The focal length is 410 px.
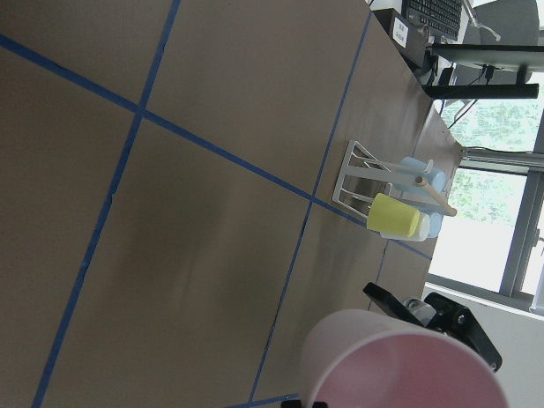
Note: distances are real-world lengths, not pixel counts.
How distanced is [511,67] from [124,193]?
41.65 inches

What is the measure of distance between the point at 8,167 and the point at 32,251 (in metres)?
0.087

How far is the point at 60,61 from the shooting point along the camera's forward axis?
40.5cm

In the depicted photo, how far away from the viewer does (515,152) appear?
4.260 ft

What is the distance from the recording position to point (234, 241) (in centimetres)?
63.8

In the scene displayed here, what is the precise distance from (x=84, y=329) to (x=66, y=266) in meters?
0.082

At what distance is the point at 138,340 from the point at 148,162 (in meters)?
0.232

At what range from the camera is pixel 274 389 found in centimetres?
80.0

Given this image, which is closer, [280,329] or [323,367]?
[323,367]

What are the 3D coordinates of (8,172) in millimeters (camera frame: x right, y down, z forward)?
(-248, -30, 388)

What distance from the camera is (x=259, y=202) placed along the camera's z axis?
668mm

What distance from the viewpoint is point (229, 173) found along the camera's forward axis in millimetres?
605

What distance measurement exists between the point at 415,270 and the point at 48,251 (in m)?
1.119

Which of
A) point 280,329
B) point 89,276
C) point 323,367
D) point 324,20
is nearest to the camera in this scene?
point 323,367

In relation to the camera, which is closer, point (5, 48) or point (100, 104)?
point (5, 48)

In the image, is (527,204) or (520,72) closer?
(520,72)

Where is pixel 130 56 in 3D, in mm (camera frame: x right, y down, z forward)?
(-157, -164, 459)

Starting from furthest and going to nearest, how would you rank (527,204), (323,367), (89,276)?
(527,204), (89,276), (323,367)

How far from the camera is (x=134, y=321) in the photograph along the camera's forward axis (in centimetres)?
52.5

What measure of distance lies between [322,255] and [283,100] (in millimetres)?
340

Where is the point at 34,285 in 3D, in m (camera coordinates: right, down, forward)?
(-0.245, 0.084, 0.424)

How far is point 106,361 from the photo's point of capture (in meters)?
0.504

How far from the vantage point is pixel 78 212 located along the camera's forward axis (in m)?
0.445
